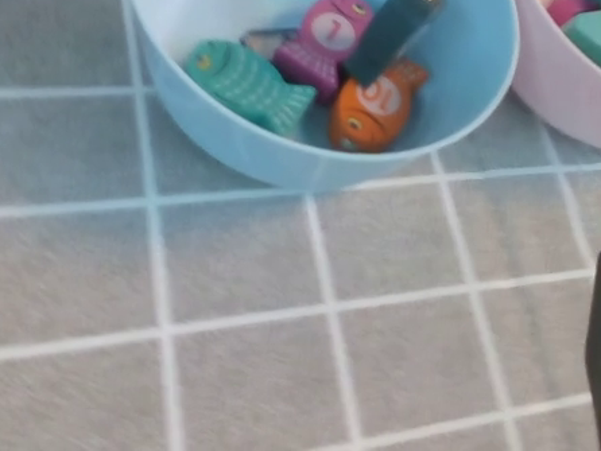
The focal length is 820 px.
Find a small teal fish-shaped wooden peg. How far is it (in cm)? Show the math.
Pixel: (225, 67)
Edge pixels: (194, 51), (301, 117)
Apparent size = √((301 − 194)² + (117 − 51)²) = 126 px
Physical size ≈ 3.8 cm
Distance from the camera = focal length × physical size ÷ apparent size = 820 × 3.8 ÷ 126 = 24.7 cm
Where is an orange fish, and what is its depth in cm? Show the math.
Pixel: (368, 115)
Edge pixels: (341, 88), (406, 121)
Apparent size = √((406 − 341)² + (121 − 88)²) = 73 px
Physical size ≈ 2.3 cm
Distance from the camera = focal length × physical size ÷ apparent size = 820 × 2.3 ÷ 73 = 25.8 cm
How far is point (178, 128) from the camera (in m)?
0.250
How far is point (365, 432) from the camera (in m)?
0.224
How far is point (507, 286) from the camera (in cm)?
26.1
